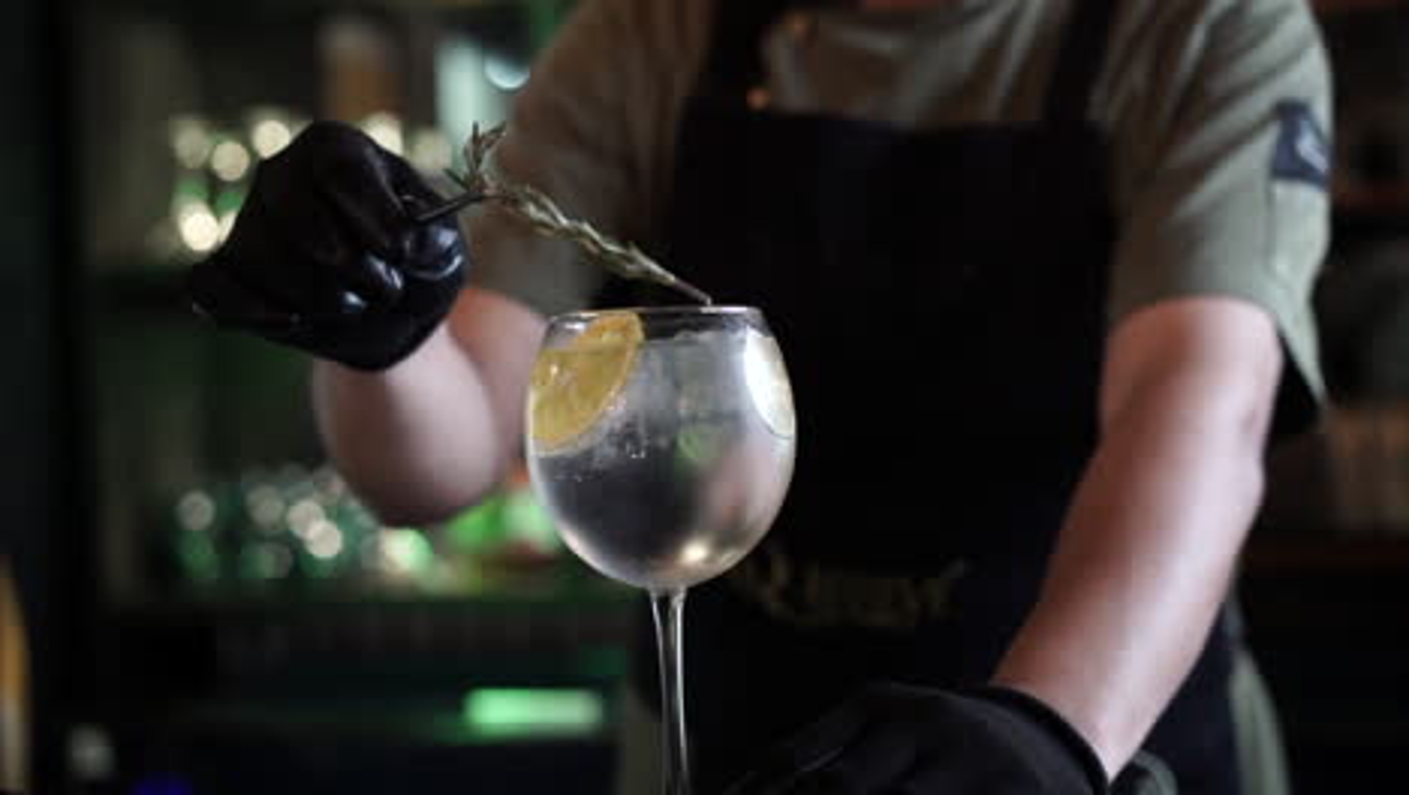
Distance of the rosemary sprig at <555, 218> relative to the embroidered logo on sleeve at <1302, 146>?
=> 0.50 meters
how far apart the point at <1265, 79> and the black latex glove at <335, 254>
=> 0.54 meters
the depth at the black latex glove at <335, 254>?
=> 1.21 meters
Camera distance of the embroidered logo on sleeve?
=> 1.49 meters
Taking 0.65 meters as the threshold, is the lemon slice at <582, 377> beyond it from the camera? Return a boolean.
=> true
How far into the scene is the rosemary sprig, counting from the camera?
=> 1.15 meters
Compared with the point at <1287, 299>, is the point at <772, 203> closer to the camera? Return a boolean.
=> false
